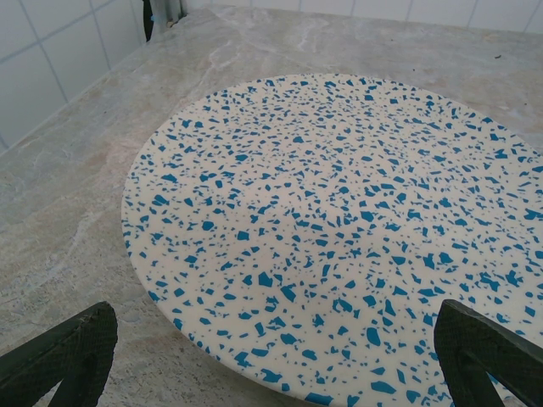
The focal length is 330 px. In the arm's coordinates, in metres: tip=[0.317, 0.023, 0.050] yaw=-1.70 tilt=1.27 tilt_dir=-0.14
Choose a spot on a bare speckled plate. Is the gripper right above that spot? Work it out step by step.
Bare speckled plate: at (340, 229)
Going straight down, the gripper lands at: (271, 363)
Offset right in the picture ~ 0.036 m
Offset up in the picture ~ 0.070 m
Picture right, in the arm's axes = (cos(yaw), sin(yaw)) = (cos(-1.70), sin(-1.70)) = (-0.129, -0.992)
Picture up, in the arm's axes = (-sin(yaw), cos(yaw)) = (0.992, -0.129)
Move = offset right * picture right + offset up * picture up = 0.036 * (-0.129, -0.992) + 0.070 * (0.992, -0.129) = (0.065, -0.045) m
Goal = tip + move = (0.317, 0.023) + (0.065, -0.045) = (0.382, -0.022) m
Distance to move = sqrt(0.065**2 + (-0.045)**2) = 0.079 m
Lined up (within 0.02 m)? 0.079 >= 0.02, so no
